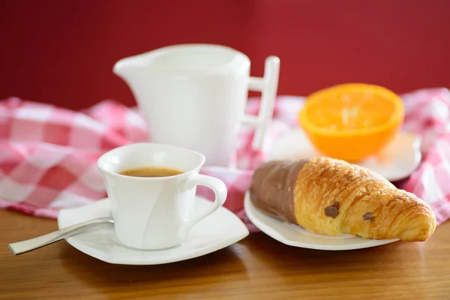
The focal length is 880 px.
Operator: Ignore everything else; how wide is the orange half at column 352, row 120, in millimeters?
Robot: 70 millimeters
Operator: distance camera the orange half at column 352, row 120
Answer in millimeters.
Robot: Maybe 803 millimeters.
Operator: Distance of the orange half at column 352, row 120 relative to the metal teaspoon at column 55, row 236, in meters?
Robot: About 0.32 meters apart.
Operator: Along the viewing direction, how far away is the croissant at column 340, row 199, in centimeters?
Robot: Looks like 62 centimeters.
